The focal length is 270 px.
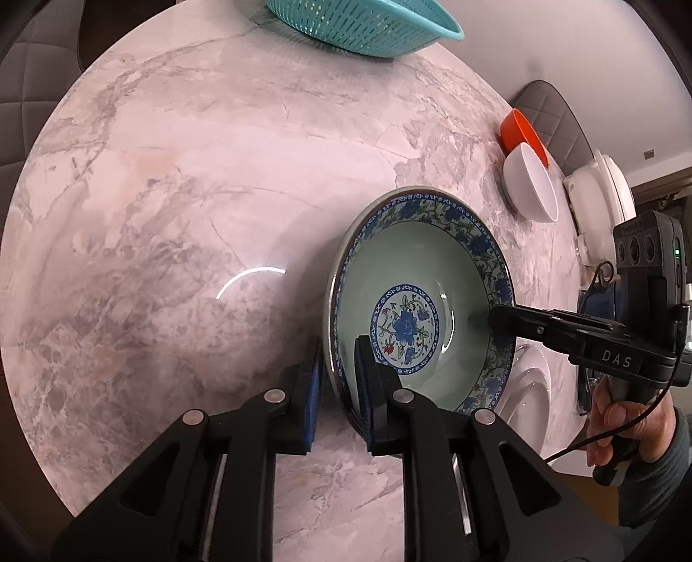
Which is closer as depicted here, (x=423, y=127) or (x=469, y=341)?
(x=469, y=341)

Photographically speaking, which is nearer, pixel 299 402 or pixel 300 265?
pixel 299 402

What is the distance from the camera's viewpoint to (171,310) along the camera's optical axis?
12.0 cm

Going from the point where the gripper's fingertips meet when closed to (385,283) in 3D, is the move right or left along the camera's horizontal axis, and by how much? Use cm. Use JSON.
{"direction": "right", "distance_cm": 3.0}

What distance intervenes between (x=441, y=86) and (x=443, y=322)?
0.322 m

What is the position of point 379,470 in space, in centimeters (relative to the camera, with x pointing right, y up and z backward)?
(3.1, -13.7, -15.5)

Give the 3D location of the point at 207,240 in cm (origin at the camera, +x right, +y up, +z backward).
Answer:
(-6.9, 2.1, -13.3)

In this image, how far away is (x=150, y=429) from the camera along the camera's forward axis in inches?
4.00

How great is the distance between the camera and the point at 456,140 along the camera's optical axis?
0.258 m

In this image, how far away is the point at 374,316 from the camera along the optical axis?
0.155m

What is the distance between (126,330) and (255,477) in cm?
10.8

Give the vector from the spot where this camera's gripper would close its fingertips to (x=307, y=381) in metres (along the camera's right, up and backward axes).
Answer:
(-0.010, -0.002, 0.040)

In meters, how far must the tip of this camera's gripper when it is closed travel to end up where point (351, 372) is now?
0.015

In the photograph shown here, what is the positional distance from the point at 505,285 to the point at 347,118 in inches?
6.94

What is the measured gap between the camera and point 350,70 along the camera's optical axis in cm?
20.6

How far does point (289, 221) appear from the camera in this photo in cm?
15.6

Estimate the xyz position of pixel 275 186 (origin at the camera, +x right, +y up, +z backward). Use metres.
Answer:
(-0.037, 0.057, -0.155)

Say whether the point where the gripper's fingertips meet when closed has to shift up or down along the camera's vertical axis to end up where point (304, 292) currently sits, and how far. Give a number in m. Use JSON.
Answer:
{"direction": "up", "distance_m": 0.027}

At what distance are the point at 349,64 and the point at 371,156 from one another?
12.2 cm

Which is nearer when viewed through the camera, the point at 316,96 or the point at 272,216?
the point at 272,216

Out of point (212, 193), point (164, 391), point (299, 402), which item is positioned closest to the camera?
point (299, 402)

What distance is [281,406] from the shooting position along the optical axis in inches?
3.00

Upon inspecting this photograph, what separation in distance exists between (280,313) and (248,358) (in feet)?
0.100

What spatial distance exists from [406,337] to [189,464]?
14.3cm

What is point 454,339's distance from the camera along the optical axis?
175 mm

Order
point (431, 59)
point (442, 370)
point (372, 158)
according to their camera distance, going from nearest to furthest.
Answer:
point (442, 370) < point (372, 158) < point (431, 59)

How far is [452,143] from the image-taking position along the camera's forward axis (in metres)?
0.252
